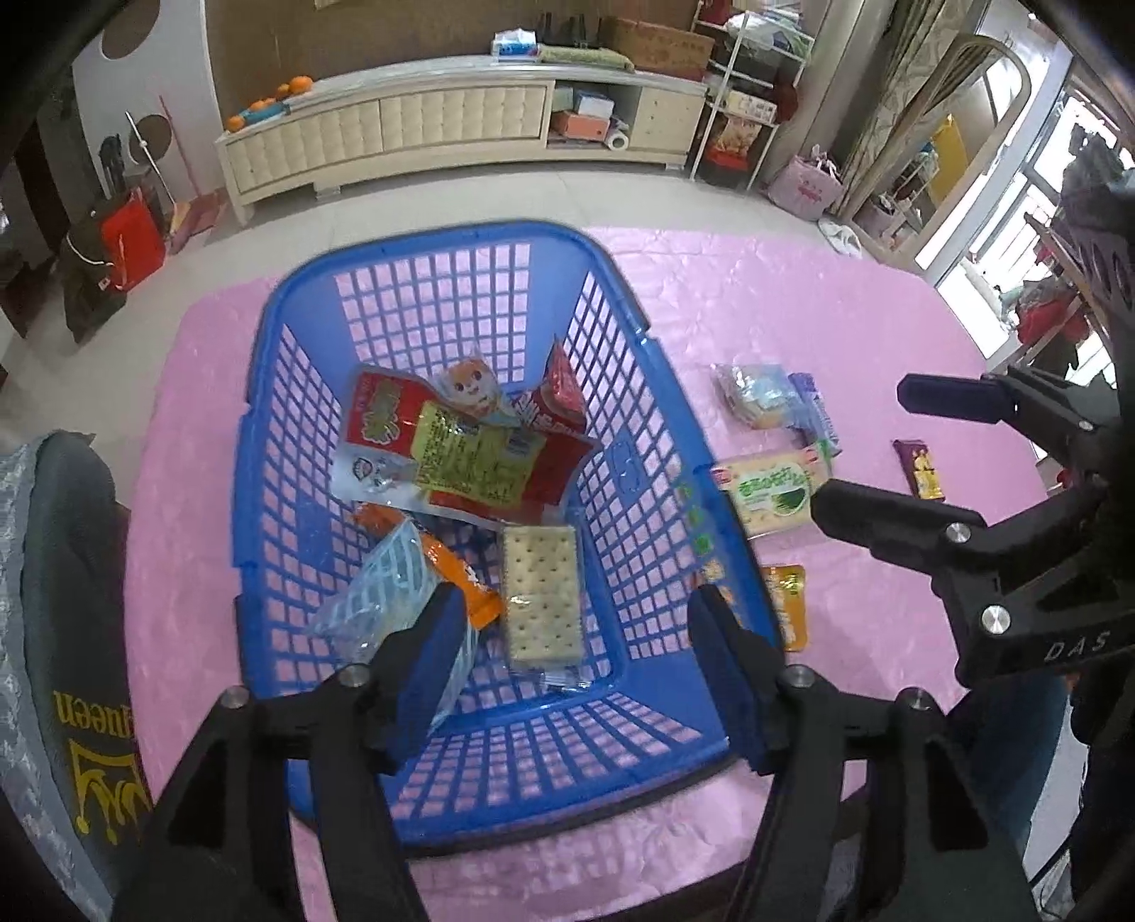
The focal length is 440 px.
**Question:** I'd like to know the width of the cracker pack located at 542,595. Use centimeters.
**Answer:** ~4.3 centimeters.

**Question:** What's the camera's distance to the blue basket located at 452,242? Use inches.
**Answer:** ~8.2 inches.

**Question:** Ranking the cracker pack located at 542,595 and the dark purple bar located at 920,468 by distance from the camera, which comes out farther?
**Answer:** The dark purple bar.

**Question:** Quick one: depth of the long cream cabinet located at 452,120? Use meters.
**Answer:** ~0.996 meters.

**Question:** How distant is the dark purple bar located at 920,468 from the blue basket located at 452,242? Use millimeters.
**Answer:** ~454 millimeters.

